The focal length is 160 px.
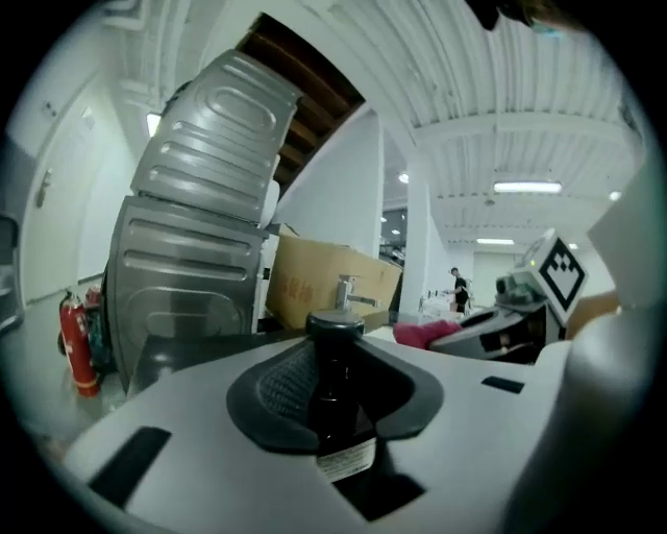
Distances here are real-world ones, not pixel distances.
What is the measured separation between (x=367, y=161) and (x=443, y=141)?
1420 mm

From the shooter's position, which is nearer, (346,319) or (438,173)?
(346,319)

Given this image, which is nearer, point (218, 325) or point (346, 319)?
point (346, 319)

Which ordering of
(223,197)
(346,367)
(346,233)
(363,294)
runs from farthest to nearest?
(346,233) > (363,294) > (223,197) > (346,367)

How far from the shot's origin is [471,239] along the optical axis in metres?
4.193

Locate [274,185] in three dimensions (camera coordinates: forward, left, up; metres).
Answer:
(0.630, 0.248, 0.340)

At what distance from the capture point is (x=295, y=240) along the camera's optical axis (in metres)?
0.737

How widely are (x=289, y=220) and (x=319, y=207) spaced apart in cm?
55.4

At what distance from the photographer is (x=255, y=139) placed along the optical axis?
1.638 feet

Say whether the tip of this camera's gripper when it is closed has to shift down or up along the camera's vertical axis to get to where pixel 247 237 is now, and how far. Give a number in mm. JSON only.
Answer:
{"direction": "up", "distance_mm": 145}

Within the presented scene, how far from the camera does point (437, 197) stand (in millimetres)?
2900

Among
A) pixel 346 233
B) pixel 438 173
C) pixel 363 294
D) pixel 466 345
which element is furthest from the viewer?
pixel 438 173

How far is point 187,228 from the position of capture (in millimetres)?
377

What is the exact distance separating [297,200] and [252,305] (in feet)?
5.390

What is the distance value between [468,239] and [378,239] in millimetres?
5255

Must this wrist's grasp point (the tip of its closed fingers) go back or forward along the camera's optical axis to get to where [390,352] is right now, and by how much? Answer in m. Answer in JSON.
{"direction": "back", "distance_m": 0.034}

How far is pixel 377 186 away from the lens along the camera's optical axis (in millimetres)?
1168

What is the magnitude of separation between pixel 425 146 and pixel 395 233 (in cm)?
276.0

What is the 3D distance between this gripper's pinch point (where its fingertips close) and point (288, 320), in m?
0.663

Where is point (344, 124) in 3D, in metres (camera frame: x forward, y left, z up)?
(1.384, -0.147, 1.503)

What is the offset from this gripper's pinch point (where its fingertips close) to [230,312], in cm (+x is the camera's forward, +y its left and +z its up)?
(38.6, 36.9, -12.8)

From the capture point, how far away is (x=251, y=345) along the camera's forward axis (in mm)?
272

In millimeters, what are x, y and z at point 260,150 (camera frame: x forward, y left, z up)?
(522, 286, 450)

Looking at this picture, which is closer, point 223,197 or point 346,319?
point 346,319

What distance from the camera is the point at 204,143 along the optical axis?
14.44 inches

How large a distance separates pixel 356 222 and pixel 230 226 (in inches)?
38.42

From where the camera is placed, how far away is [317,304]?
23.50 inches
